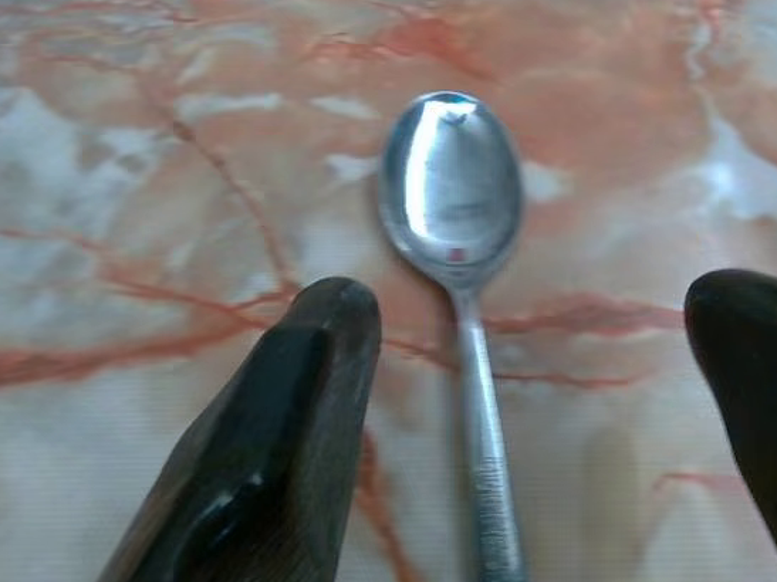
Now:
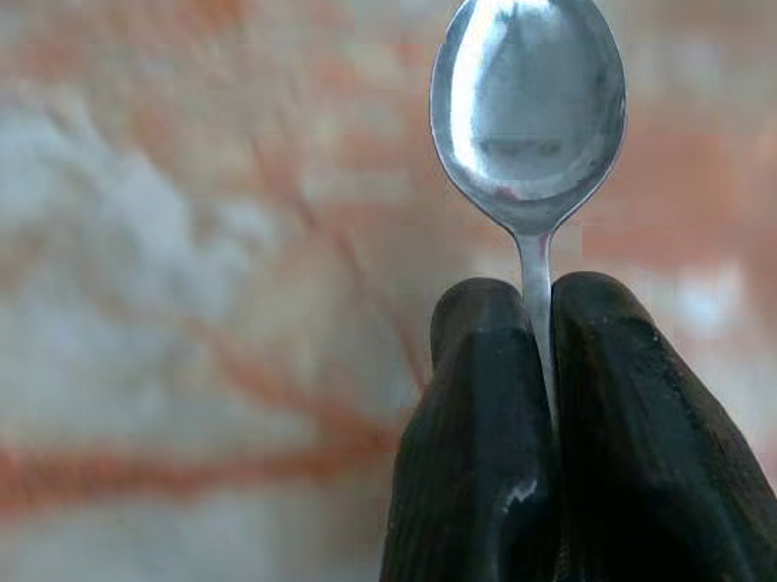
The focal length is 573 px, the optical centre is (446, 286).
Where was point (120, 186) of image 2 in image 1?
[11, 126]
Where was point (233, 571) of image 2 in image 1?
[114, 427]
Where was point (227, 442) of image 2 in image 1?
[111, 331]
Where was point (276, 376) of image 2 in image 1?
[154, 275]
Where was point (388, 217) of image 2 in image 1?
[261, 132]
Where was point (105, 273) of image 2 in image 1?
[0, 203]
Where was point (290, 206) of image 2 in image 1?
[171, 130]
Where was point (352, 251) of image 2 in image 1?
[227, 165]
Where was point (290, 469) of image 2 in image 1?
[164, 347]
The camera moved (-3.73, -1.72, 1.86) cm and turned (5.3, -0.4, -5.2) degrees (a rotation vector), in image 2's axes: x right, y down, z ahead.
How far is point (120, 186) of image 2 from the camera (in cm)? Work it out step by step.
In image 1: (11, 126)
Lens distortion: small
Without the rotation = (11, 126) rotated by (-5.3, 0.4, 5.2) degrees = (41, 145)
Disparity in x = 41 - 120 = -79 px
Pixels from centre = 41 - 446 = -405 px
Depth = (focal length * move right - pixels from centre * move ahead) / disparity = (573 * (-3.73) - (-405) * 1.86) / (-79) = (-2137.29 - (-753.3)) / (-79) = -1383.99 / (-79) = 17.5 cm
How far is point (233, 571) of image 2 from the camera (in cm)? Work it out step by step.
In image 1: (114, 427)
Lens distortion: small
Without the rotation = (114, 427) rotated by (-5.3, 0.4, 5.2) degrees = (97, 452)
Disparity in x = 97 - 233 = -136 px
Pixels from centre = 97 - 446 = -349 px
Depth = (focal length * move right - pixels from centre * move ahead) / disparity = (573 * (-3.73) - (-349) * 1.86) / (-136) = (-2137.29 - (-649.14)) / (-136) = -1488.15 / (-136) = 10.9 cm
